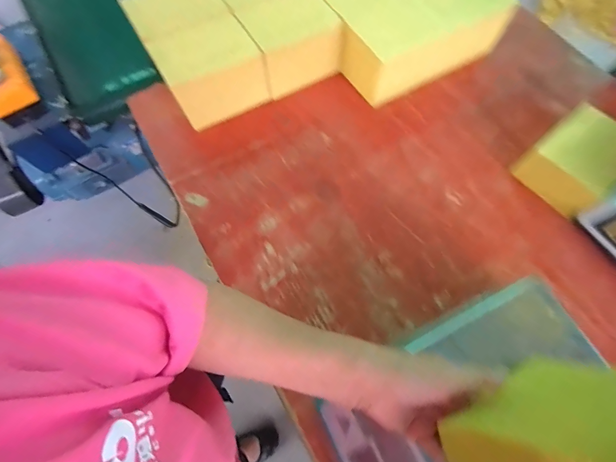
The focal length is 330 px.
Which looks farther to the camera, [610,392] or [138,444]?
[610,392]

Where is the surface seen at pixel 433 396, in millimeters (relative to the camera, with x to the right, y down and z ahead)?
(111, 147, 309)

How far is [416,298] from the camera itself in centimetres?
51.2

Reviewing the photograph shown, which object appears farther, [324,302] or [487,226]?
[487,226]

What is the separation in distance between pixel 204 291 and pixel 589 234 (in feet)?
1.97

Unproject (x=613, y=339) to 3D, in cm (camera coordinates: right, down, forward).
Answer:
(43.8, 15.5, 50.5)

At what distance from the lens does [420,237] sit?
1.806 feet

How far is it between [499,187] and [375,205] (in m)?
0.22

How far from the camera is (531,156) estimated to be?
0.58 metres

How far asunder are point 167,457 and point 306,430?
260 mm

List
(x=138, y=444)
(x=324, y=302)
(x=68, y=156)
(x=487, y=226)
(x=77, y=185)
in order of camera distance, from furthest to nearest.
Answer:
(x=77, y=185) > (x=68, y=156) > (x=487, y=226) > (x=324, y=302) > (x=138, y=444)

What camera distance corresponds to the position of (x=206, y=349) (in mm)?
315

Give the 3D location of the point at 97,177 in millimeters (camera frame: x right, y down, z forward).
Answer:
(-751, -192, 1152)

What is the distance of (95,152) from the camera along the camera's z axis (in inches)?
42.31

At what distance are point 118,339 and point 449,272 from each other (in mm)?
465

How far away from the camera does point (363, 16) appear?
593 mm

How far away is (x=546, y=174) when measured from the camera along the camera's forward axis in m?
0.57

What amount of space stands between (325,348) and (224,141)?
1.406 feet

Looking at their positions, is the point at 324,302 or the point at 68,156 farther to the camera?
the point at 68,156

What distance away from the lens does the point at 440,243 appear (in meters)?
0.55

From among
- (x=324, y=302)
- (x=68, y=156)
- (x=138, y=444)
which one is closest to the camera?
(x=138, y=444)

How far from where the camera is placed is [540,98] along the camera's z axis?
0.70 m

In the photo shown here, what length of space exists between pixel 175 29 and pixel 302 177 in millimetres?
330
